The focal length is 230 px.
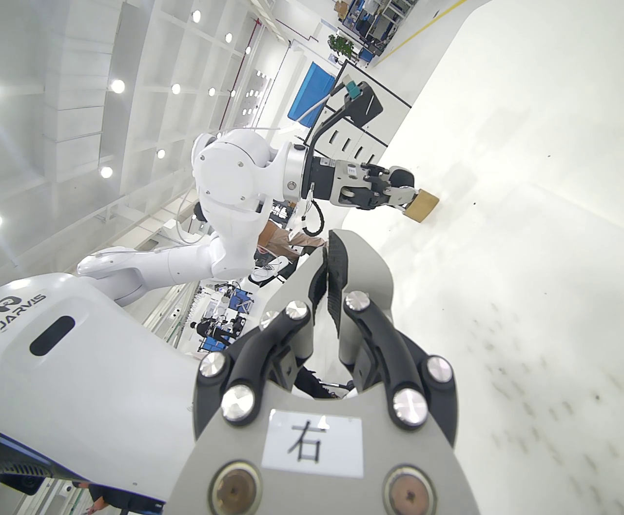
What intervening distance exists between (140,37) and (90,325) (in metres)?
4.335

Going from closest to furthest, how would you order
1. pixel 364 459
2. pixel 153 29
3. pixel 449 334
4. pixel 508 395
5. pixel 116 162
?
1. pixel 364 459
2. pixel 508 395
3. pixel 449 334
4. pixel 153 29
5. pixel 116 162

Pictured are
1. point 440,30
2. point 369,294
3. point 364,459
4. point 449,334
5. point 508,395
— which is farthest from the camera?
point 440,30

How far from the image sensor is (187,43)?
12.271 ft

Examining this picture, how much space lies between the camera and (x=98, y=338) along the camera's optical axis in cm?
34.3

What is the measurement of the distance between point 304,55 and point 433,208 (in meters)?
6.729

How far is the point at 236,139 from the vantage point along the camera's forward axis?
0.940 ft

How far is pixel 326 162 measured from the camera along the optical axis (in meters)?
0.307

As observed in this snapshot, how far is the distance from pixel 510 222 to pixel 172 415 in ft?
1.662

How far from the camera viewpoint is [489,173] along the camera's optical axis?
0.848ft

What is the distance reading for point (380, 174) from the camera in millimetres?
330

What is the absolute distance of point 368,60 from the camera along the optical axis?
5169mm

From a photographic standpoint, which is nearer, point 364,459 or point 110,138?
point 364,459

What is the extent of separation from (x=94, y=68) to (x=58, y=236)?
241.5 cm

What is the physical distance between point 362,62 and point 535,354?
6.682 metres

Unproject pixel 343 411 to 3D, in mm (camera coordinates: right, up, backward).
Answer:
(8, -42, -56)

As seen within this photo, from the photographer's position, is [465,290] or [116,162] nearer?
[465,290]

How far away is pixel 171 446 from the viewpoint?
0.317 m

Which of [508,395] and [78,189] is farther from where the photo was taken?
[78,189]

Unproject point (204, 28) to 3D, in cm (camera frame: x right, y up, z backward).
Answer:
(-190.3, 384.1, -392.5)

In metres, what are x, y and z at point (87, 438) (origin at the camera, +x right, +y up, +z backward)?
(-0.303, -0.266, -0.275)

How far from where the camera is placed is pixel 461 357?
0.195 m

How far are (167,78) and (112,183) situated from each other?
2.003 meters
